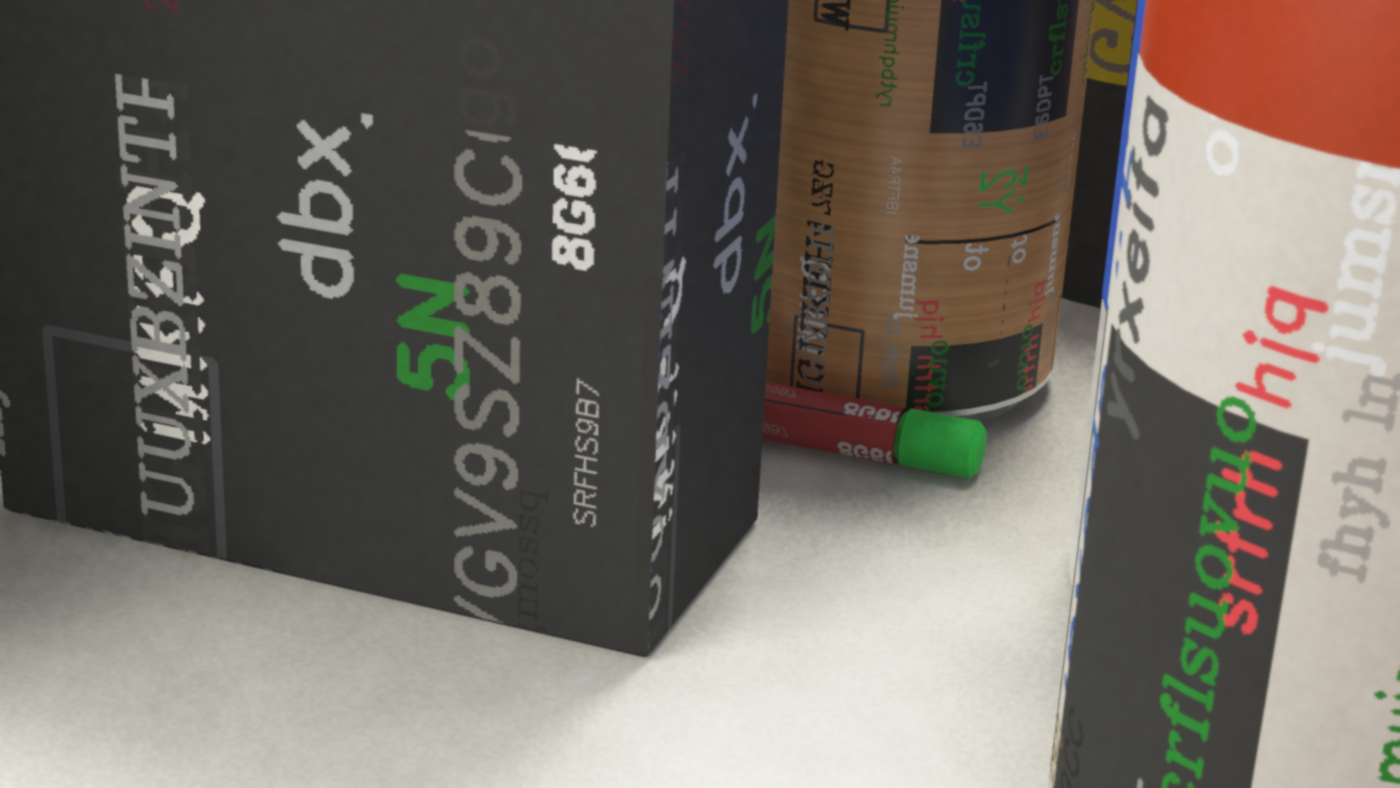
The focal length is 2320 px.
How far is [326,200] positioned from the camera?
10.96 inches

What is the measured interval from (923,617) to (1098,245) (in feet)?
0.393

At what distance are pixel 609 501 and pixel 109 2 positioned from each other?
0.085 metres

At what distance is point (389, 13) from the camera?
0.266 m

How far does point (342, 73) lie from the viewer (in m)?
0.271

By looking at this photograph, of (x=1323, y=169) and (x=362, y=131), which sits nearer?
(x=1323, y=169)

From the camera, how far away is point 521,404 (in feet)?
0.916

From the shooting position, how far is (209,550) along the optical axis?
0.305 meters

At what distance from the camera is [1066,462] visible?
1.132 ft

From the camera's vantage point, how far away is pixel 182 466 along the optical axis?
0.989 feet

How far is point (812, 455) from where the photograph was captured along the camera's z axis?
0.343 meters

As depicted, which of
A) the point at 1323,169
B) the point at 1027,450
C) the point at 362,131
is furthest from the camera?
the point at 1027,450

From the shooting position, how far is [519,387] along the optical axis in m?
0.278

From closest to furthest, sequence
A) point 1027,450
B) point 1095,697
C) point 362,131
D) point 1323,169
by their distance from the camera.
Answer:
point 1323,169, point 1095,697, point 362,131, point 1027,450

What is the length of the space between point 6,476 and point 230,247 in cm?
5.3

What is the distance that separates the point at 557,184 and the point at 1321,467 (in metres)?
0.106

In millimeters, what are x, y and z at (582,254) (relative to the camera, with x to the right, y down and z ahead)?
(-14, -16, 269)

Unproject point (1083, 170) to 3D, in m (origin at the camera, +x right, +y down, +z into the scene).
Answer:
(0.066, -0.038, 0.396)

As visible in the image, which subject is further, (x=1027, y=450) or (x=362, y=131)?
(x=1027, y=450)

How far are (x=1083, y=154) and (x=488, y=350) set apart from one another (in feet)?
0.500

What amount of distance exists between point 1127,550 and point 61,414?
156 mm

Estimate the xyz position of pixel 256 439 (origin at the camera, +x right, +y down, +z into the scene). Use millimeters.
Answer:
(-57, 6, 295)

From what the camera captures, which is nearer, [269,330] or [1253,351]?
[1253,351]
